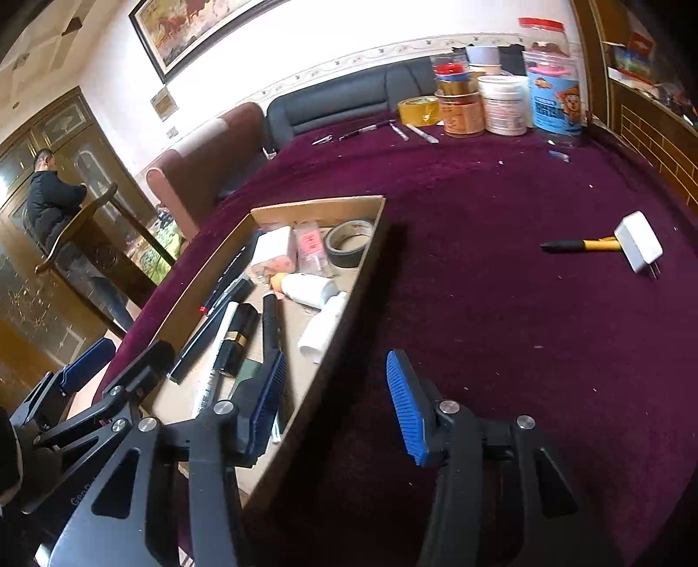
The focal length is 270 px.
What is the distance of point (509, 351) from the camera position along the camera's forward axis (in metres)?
0.152

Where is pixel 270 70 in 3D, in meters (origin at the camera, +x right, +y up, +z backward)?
(-0.428, 1.438, -1.317)

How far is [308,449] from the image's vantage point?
15.8cm

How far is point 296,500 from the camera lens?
0.439 feet

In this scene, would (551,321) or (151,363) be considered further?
(551,321)

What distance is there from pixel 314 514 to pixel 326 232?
27.3 centimetres

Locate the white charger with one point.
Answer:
[638, 247]

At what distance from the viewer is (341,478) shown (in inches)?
5.43

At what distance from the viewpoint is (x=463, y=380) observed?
0.505 ft

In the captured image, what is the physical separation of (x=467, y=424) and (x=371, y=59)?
1.755 m

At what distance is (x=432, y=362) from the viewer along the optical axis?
17.1 cm

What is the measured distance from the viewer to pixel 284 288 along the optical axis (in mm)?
243

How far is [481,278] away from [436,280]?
0.039 meters

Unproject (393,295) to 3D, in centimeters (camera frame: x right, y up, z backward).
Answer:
(4.9, -0.7, -22.2)

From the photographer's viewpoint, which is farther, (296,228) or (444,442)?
(296,228)

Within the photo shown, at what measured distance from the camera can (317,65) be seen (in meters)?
1.247

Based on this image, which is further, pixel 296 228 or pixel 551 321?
pixel 296 228

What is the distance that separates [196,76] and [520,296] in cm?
236.0
